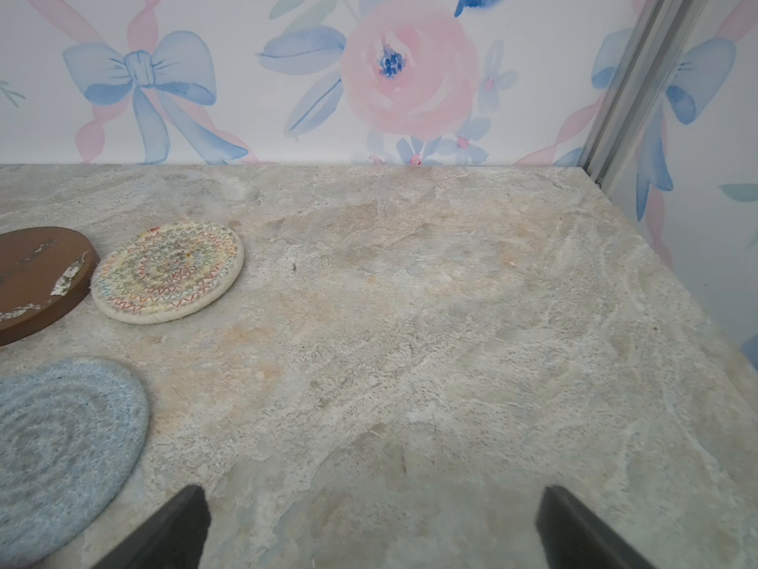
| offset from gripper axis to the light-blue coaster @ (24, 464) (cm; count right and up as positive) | [-17.9, -5.9] |
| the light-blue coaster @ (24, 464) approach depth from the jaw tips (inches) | 2.4 |
